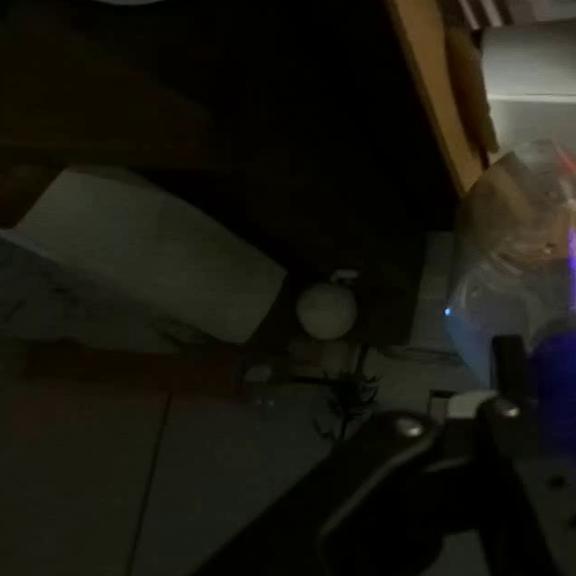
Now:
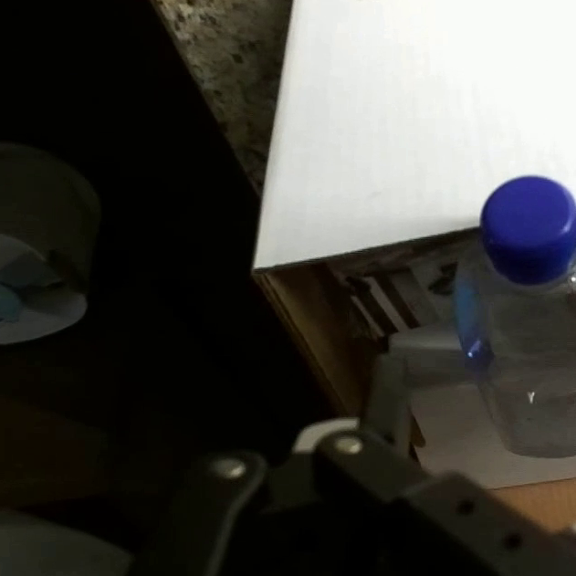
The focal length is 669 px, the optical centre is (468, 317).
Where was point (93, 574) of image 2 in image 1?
[198, 241]
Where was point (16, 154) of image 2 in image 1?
out of view
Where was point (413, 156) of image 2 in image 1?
out of view
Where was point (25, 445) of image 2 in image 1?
[138, 110]
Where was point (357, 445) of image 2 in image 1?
on the gripper
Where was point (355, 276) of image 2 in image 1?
out of view
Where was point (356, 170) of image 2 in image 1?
out of view
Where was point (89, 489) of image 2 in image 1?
[195, 163]
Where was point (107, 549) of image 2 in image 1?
[209, 221]
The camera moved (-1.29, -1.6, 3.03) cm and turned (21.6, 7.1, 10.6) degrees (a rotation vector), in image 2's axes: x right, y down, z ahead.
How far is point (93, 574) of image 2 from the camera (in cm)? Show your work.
In image 1: (198, 241)
Lens distortion: small
With the camera's turn undone = (198, 241) rotated by (-21.6, -7.1, -10.6) degrees = (95, 566)
Parallax in y = 566 - 574 = -8 px, too small to triangulate
Estimated depth: about 202.3 cm
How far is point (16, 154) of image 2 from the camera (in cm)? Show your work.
In image 1: out of view, so can't triangulate
Estimated depth: about 161.6 cm
